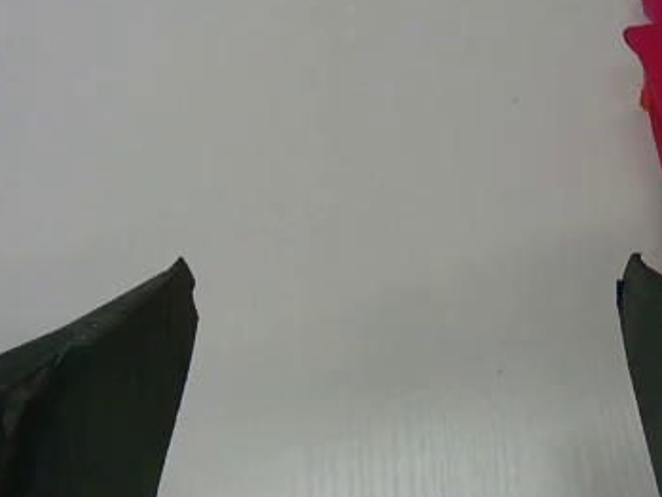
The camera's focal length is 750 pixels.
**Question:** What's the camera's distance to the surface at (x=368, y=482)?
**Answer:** Approximately 28.6 centimeters.

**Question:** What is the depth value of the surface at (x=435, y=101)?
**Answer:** Approximately 33.2 centimeters.

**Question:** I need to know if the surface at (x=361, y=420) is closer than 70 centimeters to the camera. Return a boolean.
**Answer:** True

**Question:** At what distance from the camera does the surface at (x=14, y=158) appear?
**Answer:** Approximately 47.5 centimeters.

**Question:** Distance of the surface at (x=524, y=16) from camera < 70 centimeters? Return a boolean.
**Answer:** True

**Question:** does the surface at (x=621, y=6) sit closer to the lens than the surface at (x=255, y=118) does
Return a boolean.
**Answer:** True

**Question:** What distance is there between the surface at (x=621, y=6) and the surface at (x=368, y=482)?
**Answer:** Approximately 22.1 centimeters.

